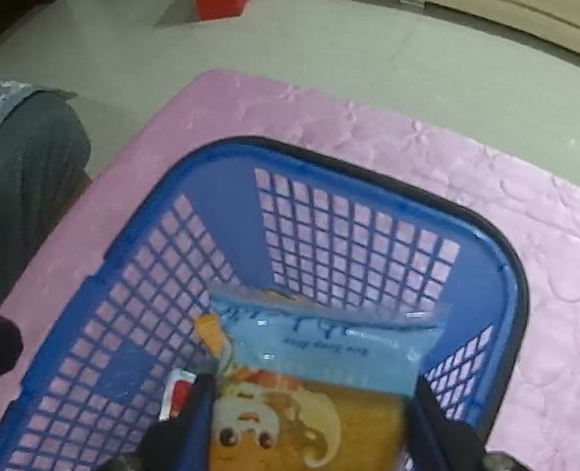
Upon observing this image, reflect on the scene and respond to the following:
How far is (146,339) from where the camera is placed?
0.730 feet

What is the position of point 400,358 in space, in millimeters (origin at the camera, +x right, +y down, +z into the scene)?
(29, 32, 102)

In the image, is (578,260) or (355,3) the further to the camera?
(355,3)

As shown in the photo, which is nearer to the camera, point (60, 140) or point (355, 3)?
point (60, 140)

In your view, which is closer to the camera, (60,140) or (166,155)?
(166,155)

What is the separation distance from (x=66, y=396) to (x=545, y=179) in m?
0.398

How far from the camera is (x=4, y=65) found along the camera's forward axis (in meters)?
1.684

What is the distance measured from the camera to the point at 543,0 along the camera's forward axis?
3.293 feet

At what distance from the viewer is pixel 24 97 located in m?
0.561

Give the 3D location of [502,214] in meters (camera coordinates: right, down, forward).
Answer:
(0.174, -0.021, 0.312)

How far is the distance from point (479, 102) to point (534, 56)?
0.383 m

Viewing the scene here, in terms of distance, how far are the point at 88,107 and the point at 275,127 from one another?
113.1 centimetres

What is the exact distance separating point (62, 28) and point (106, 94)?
97.1 centimetres

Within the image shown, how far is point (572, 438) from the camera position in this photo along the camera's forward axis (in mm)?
210

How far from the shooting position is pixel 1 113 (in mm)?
545

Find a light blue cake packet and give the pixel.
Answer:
(309, 413)

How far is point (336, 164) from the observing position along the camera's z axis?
19.1 cm

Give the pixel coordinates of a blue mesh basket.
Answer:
(200, 196)

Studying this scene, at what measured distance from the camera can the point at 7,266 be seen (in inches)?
21.42
